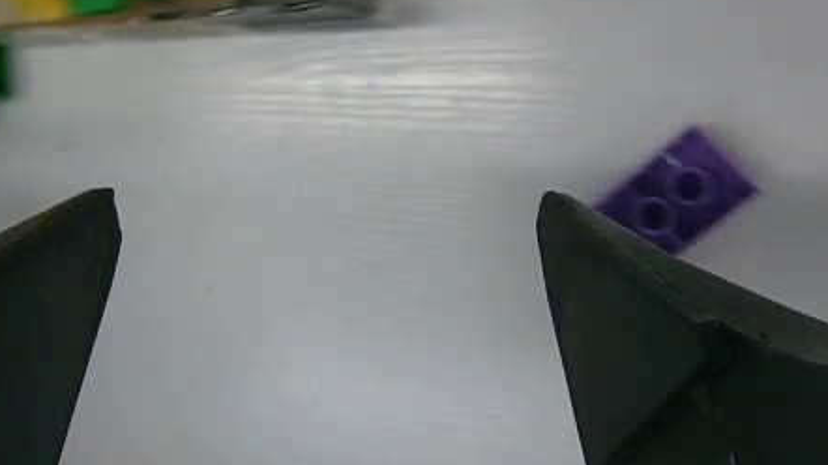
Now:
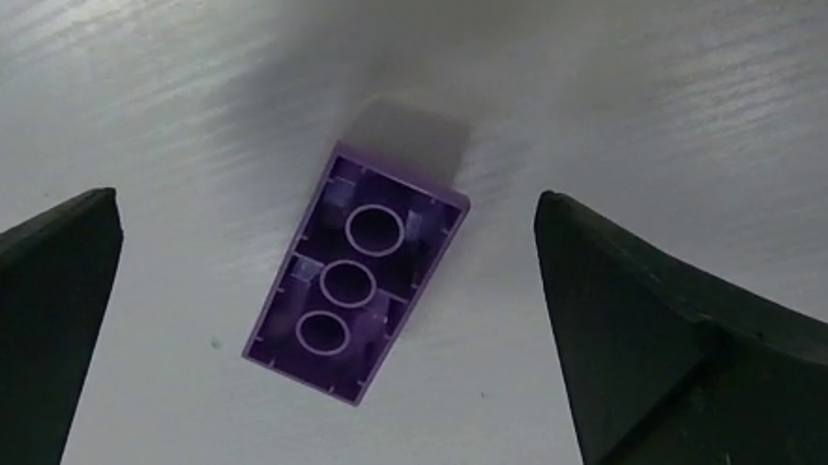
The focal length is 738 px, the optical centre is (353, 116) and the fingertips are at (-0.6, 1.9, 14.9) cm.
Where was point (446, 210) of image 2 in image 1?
[733, 192]
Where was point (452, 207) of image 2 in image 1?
[738, 191]
